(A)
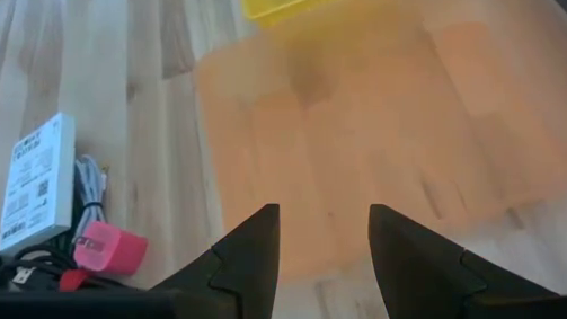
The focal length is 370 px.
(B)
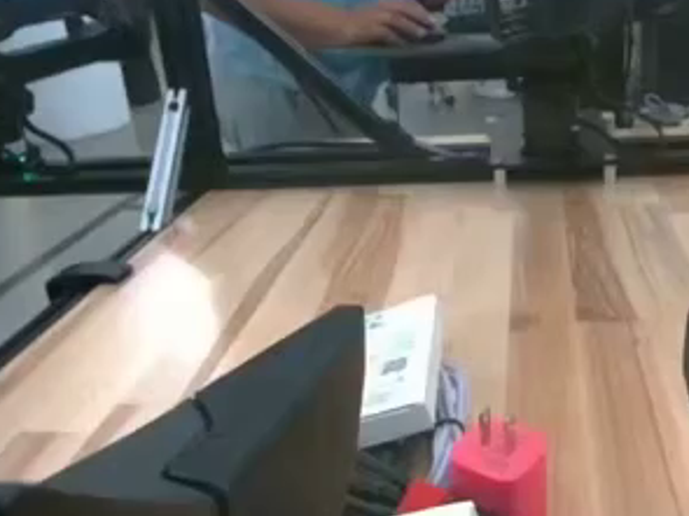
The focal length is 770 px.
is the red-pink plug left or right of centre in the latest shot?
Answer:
right
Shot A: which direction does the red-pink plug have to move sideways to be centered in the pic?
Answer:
right
